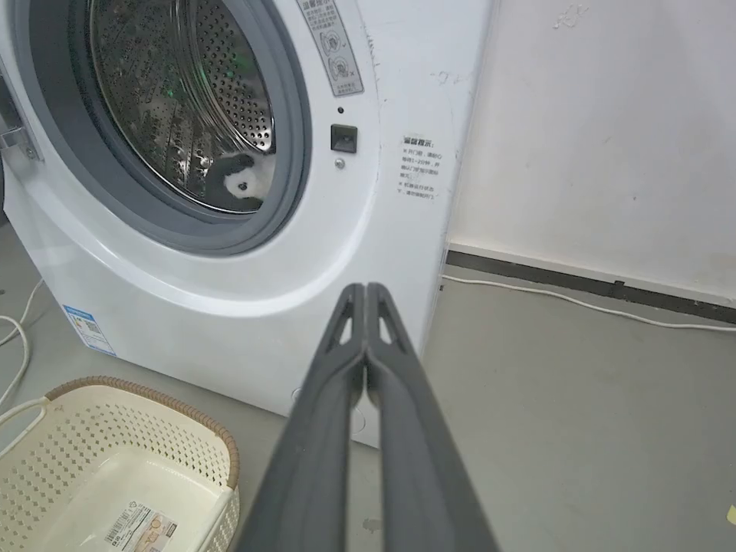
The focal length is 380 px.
The printed sticker @ (139,529) appears at a camera distance of 48.6 cm.
From the lens, the spot at (540,37) is about 64.3 cm away.
Taking depth into account, the printed sticker @ (139,529) and the spot at (540,37) are 98.6 cm apart.
Relative to the camera, the spot at (386,87) sits at a depth of 25.9 cm.
